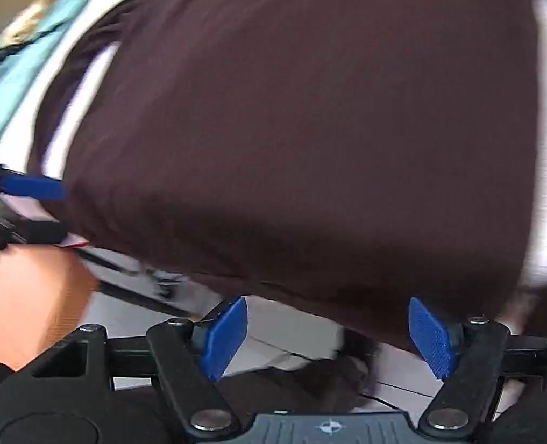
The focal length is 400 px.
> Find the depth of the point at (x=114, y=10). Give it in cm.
It's about 36.3 cm away.
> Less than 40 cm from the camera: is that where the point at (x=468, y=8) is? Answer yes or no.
Yes.
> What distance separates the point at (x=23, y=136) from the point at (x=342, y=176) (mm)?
About 412 mm apart.
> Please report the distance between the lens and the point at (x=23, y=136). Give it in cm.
40.0 cm, roughly.
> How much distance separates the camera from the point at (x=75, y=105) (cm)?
Its depth is about 32.3 cm.
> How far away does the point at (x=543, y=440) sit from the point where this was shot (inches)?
The point at (x=543, y=440) sits about 1.7 in away.
